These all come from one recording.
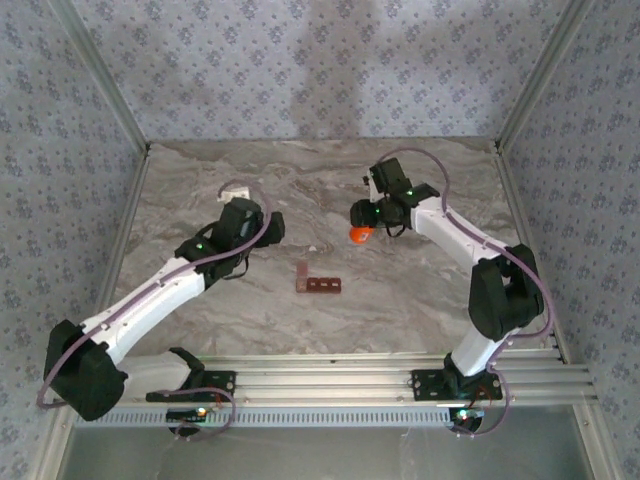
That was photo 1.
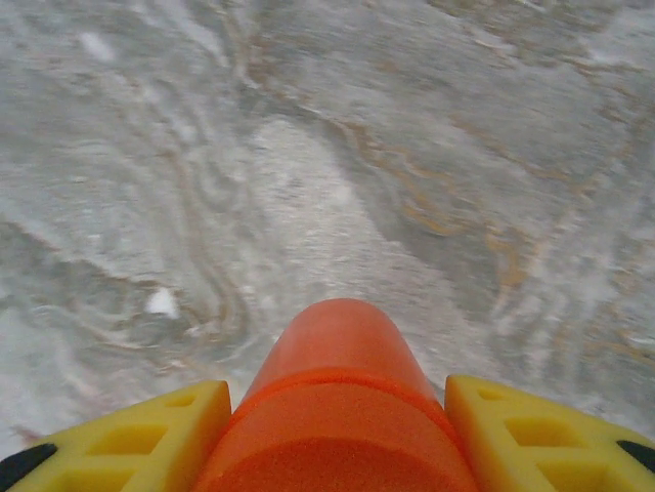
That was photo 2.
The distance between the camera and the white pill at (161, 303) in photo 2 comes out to 24 centimeters.
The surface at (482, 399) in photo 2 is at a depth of 8 centimeters.
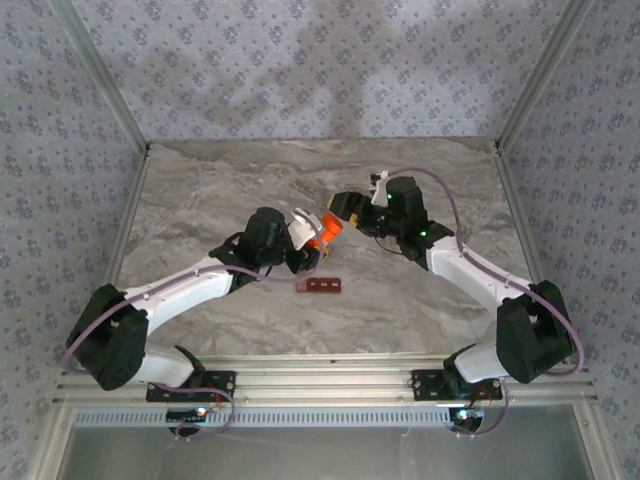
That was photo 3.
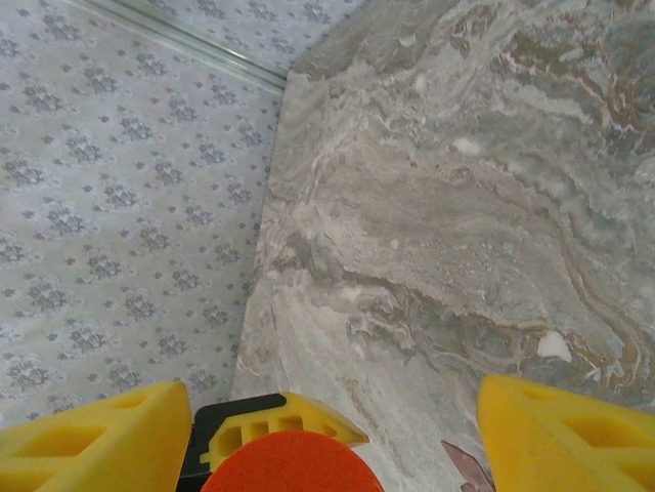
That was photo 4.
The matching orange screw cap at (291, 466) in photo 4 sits 10 centimeters from the camera.
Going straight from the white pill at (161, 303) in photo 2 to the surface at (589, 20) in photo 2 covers 28 centimeters.
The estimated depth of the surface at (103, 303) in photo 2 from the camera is 25 centimeters.
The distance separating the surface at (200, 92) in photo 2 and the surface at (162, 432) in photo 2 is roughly 22 centimeters.
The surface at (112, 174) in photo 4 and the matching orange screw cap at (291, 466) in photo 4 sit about 67 centimeters from each other.
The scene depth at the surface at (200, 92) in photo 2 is 25 centimeters.
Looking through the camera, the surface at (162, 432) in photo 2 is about 7 centimeters away.
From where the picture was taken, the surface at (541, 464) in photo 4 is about 7 centimeters away.
